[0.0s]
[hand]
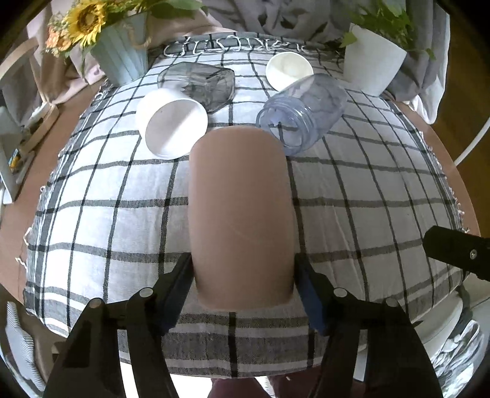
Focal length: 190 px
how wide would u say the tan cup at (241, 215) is Around 6.2cm
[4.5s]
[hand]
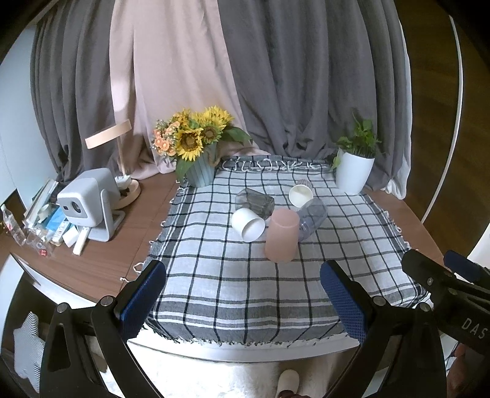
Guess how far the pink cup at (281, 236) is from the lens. Around 35.6cm
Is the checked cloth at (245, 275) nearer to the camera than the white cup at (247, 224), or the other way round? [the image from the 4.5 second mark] The checked cloth
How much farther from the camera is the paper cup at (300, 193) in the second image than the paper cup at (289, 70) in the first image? 31.3cm
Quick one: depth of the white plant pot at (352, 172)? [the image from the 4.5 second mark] Around 55.1cm
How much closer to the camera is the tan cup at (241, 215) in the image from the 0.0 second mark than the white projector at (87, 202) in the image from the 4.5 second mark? 26.4cm
